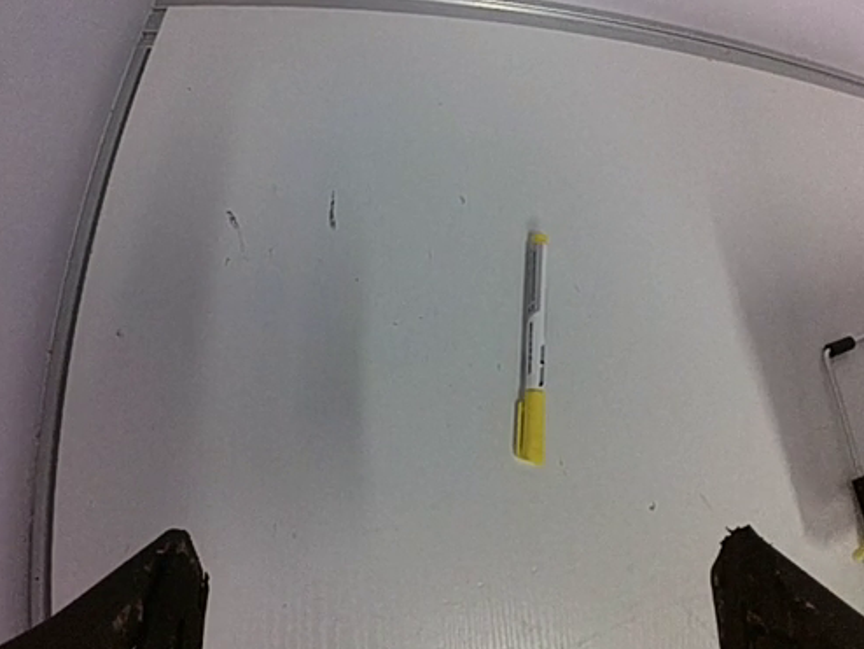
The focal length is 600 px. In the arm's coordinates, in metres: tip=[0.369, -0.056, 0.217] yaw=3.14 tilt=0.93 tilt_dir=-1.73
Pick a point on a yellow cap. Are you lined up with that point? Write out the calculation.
Yellow cap: pixel (532, 406)
Spot straight below the gripper: (380, 551)
Error right in the image: about 0.082 m
Error up in the image: about 0.081 m
Image right, in the arm's axes = (cos(yaw), sin(yaw)) = (cos(3.14), sin(3.14)) = (-1.000, 0.002)
Image up, in the arm's axes = (-sin(yaw), cos(yaw)) = (-0.002, -1.000)
Move = error right * image right + error up * image up = 0.082 * (-1.000, 0.002) + 0.081 * (-0.002, -1.000) = (-0.082, -0.081) m
Target = tip + move = (0.369, -0.056) + (-0.082, -0.081) = (0.287, -0.137) m
Distance to move = sqrt((-0.082)^2 + (-0.081)^2) = 0.115 m
Lined up (within 0.02 m)? 0.115 >= 0.02, so no
